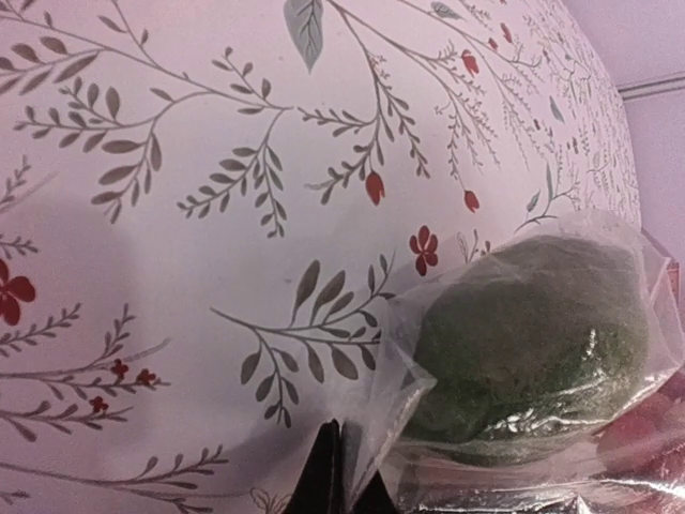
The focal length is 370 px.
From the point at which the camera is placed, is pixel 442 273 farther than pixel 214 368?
Yes

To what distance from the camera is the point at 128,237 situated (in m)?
0.072

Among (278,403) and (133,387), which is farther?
(278,403)

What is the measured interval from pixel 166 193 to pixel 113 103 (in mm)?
26

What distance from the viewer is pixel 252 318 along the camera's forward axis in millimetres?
90

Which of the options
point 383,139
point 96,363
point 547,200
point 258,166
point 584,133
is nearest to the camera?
point 96,363

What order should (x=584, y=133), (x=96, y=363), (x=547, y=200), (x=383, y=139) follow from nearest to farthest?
1. (x=96, y=363)
2. (x=383, y=139)
3. (x=547, y=200)
4. (x=584, y=133)

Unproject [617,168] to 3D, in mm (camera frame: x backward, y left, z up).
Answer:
(-399, -388, 116)

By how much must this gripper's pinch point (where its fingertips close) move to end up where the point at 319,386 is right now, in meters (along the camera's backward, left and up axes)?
(-0.008, 0.006, 0.013)

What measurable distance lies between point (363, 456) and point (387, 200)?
79 mm

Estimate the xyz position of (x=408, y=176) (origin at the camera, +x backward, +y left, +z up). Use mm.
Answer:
(-126, -25, 27)

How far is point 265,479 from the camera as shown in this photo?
0.089 meters

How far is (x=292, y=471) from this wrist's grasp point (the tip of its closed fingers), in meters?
0.019

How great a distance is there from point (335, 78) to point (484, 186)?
8.8 cm

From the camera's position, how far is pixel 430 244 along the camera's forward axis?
132 mm

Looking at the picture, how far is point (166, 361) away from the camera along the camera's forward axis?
0.076 m

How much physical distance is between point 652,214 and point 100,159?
0.883 meters

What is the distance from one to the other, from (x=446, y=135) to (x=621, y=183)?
0.452 meters

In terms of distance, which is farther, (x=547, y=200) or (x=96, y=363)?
(x=547, y=200)

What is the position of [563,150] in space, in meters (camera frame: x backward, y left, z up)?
(-0.238, -0.173, 0.078)

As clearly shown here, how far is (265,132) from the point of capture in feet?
0.307

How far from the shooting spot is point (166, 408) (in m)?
0.075

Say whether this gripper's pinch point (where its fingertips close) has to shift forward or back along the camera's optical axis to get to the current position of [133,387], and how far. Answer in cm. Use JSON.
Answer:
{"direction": "back", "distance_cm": 2.3}

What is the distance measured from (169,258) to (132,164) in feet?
0.078

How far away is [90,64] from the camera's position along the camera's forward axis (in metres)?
0.065

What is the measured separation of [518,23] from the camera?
0.212 metres

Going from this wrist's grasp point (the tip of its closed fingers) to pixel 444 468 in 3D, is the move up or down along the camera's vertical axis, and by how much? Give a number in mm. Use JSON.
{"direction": "down", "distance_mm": 23}
